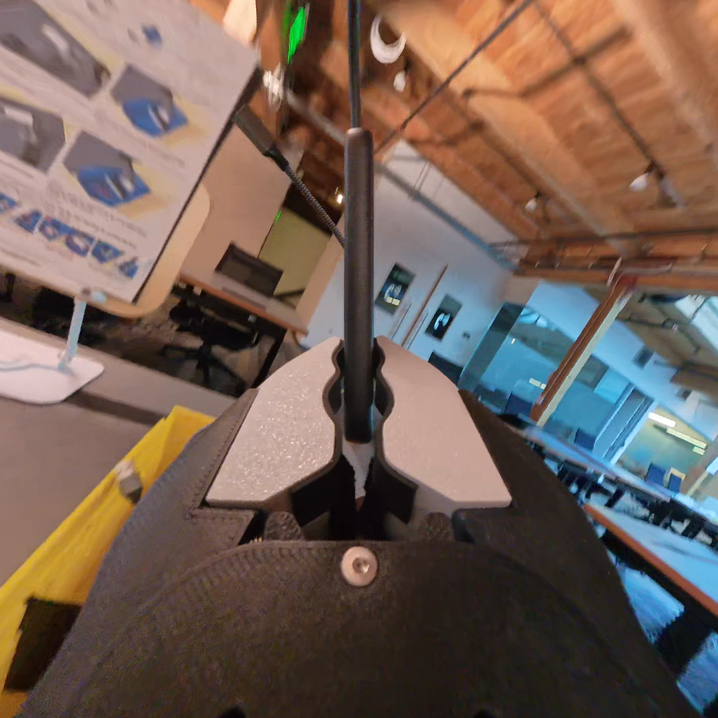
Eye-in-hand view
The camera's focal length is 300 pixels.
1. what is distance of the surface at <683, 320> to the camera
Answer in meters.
4.468 m
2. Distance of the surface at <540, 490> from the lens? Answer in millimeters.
66 mm
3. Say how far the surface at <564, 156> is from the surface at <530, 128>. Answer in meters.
0.518 m
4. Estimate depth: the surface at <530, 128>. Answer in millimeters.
2911 mm
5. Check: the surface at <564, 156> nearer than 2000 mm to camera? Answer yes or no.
no
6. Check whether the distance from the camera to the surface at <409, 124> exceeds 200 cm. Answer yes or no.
yes
